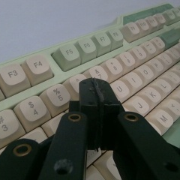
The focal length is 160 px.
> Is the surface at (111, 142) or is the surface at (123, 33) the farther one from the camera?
The surface at (123, 33).
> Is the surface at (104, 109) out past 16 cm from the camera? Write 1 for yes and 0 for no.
0
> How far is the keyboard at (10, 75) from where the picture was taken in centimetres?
9.5 cm.
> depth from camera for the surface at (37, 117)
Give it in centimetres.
9.1 cm.
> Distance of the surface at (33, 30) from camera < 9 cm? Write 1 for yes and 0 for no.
0
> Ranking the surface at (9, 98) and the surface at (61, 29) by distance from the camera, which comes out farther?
The surface at (61, 29).
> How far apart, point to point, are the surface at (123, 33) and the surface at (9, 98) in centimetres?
12.6 cm.
